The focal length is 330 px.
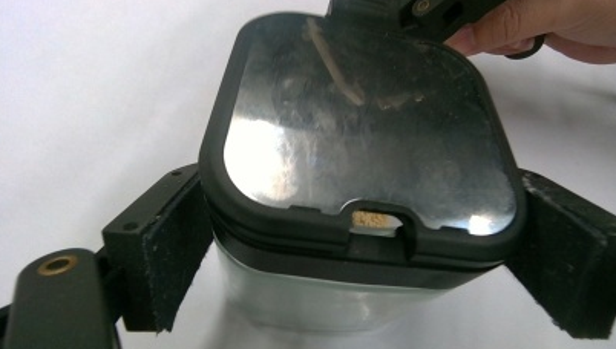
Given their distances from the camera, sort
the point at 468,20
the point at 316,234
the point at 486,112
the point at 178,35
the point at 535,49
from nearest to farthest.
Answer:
the point at 316,234
the point at 486,112
the point at 468,20
the point at 535,49
the point at 178,35

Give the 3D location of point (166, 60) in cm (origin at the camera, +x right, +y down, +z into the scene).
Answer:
(-8.9, -7.2, 21.1)

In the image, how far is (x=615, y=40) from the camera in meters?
0.15

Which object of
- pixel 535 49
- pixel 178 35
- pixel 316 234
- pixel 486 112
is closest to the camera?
pixel 316 234

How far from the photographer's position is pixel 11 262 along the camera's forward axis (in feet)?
0.44

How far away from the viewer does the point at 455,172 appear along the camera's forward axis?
71 mm

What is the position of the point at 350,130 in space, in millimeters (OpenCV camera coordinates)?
(9, -10, 73)

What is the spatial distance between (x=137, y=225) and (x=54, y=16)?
0.23m

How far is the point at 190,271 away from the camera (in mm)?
85

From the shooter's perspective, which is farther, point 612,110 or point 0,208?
point 612,110

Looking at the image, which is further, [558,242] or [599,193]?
[599,193]

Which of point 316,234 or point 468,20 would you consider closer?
point 316,234

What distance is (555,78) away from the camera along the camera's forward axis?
258 mm

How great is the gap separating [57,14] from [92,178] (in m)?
0.14

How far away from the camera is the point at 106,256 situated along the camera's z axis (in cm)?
6.8

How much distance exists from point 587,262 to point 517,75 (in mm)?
236

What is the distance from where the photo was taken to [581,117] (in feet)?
0.78

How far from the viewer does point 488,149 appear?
0.250ft

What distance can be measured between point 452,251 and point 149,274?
0.197 ft

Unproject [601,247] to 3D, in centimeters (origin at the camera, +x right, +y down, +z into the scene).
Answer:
(5.7, 1.4, 6.3)

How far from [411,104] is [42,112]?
0.19 meters

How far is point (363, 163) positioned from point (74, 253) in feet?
0.20

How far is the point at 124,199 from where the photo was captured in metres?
0.16
